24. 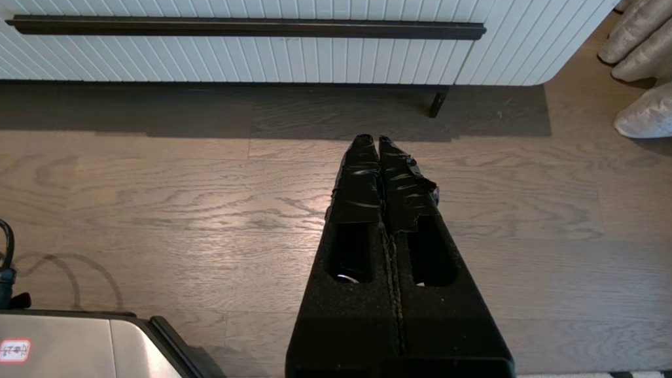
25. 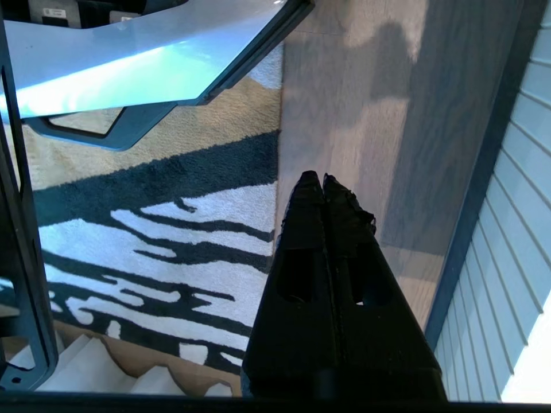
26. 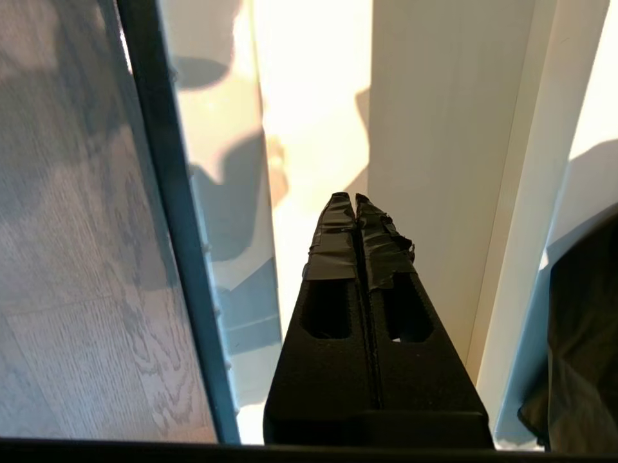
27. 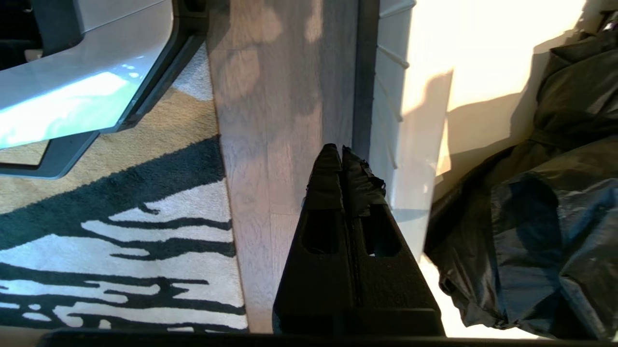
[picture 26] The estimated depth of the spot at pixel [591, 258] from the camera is 142 mm.
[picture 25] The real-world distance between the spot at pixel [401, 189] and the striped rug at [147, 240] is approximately 515 mm.
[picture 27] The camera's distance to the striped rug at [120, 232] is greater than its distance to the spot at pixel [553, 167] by 542 mm.
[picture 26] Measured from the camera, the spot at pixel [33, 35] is 410 mm away.
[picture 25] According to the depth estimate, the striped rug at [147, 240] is 776 mm from the camera.
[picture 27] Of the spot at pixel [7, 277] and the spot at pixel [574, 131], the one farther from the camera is the spot at pixel [7, 277].
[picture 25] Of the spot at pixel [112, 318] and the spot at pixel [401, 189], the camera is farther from the spot at pixel [112, 318].
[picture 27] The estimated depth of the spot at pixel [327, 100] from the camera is 536 mm.
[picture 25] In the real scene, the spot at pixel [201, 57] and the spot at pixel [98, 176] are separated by 498 mm, point to point.
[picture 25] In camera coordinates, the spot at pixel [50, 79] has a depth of 395 mm.
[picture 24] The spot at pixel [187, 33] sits 532 mm from the camera.
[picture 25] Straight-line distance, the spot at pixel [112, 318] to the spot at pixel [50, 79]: 682 mm.
